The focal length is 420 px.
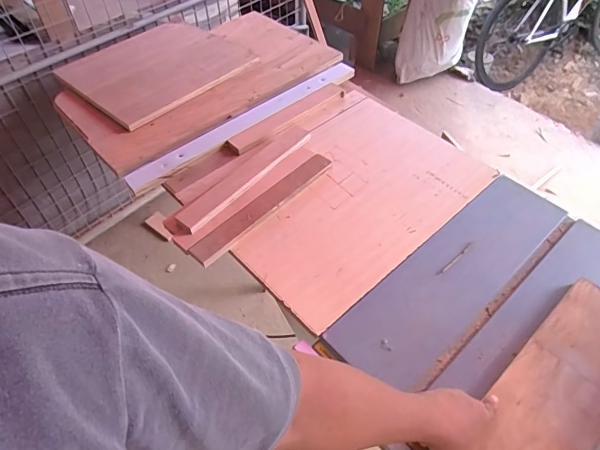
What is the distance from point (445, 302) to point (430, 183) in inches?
10.56

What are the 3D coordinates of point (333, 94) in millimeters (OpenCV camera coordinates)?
(82, -322, 1035)

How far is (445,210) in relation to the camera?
2.697ft

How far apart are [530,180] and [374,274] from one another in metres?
1.449

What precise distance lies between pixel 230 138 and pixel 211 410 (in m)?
0.763

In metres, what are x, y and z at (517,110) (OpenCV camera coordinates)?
(1.090, -0.574, 2.106)

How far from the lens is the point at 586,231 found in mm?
786

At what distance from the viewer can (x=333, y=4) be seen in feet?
8.104

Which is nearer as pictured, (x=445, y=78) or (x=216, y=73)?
(x=216, y=73)

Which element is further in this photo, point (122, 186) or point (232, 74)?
point (122, 186)

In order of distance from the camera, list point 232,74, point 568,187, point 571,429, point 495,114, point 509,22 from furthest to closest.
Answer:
point 509,22 > point 495,114 > point 568,187 > point 232,74 > point 571,429

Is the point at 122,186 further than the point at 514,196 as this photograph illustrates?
Yes

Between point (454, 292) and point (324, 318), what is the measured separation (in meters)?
0.228

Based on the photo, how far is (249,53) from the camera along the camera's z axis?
3.766 ft

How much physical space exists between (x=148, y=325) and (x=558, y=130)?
7.514 feet

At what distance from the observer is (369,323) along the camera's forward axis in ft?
2.245

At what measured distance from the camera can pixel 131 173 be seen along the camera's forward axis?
89.4cm

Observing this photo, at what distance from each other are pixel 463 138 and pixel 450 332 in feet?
5.434

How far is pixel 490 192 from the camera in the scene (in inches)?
33.21

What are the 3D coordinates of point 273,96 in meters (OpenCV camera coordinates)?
(-0.064, -0.315, 1.026)

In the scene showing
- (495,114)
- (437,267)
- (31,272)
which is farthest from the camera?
(495,114)

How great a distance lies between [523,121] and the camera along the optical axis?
81.51 inches

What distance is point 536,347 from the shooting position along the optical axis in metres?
0.627
